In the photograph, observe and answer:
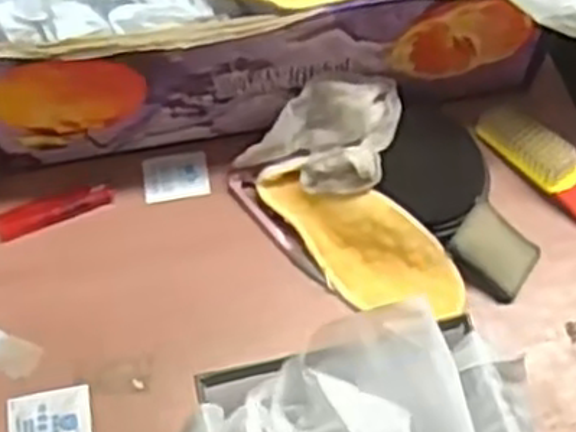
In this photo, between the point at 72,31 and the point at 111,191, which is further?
the point at 111,191

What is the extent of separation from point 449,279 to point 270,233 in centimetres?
12.6

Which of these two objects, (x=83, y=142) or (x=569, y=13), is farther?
(x=83, y=142)

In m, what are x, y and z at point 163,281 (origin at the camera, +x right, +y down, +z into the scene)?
(-0.083, 0.043, 0.659)

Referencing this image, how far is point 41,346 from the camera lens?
633 mm

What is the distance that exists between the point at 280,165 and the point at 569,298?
0.216 meters

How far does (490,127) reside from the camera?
688mm

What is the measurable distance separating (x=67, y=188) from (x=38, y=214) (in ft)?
0.087

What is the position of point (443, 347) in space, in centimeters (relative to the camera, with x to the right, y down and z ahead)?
(8.3, 7.0, 51.8)

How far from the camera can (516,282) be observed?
0.650m

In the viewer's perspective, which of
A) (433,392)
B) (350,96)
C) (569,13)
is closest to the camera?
(433,392)

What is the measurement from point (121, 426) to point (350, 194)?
0.676 feet

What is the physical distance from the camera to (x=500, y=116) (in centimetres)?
68.8

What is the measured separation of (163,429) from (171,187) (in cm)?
17.1

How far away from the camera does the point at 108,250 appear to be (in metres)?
0.667

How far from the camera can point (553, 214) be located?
2.204 feet

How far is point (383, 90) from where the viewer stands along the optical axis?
0.657 metres

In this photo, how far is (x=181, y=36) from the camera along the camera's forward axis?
0.572 meters

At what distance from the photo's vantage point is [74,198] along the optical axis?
679 mm

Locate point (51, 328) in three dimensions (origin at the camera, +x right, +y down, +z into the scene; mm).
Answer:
(-153, 72, 640)

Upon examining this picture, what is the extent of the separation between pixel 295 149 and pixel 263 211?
1.90 inches

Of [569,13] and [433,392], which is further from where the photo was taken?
[569,13]

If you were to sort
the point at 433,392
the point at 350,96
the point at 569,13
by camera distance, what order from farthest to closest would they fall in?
the point at 350,96 > the point at 569,13 > the point at 433,392
